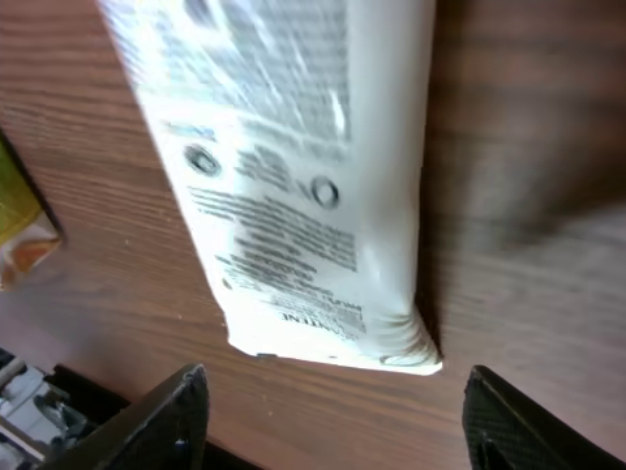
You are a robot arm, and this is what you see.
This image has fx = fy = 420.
Prompt: How far from the camera would you say point (605, 407) is? A rough figure will do. Reply in plain English.
Response: About 121 millimetres from the camera.

Prompt: Determine whether point (494, 223) is located at a distance greater than 200 millimetres from the camera. Return a boolean.
Response: false

Prompt: How far off is point (101, 169) from whoever took this picture? A rough figure will do. Reply in plain English.
Response: Maybe 171 millimetres.

Prompt: Which is nearer to us in this shot, point (509, 333) or point (545, 234)? Reply in plain English.
Response: Point (545, 234), by the look of it.

Prompt: What depth does the camera see point (489, 188) at? A rough figure will do. Reply in plain English.
Response: 96 millimetres, roughly.

Prompt: For this image, determine the depth of point (364, 132). A rough figure will do. Reply in plain English.
Response: About 78 millimetres from the camera.

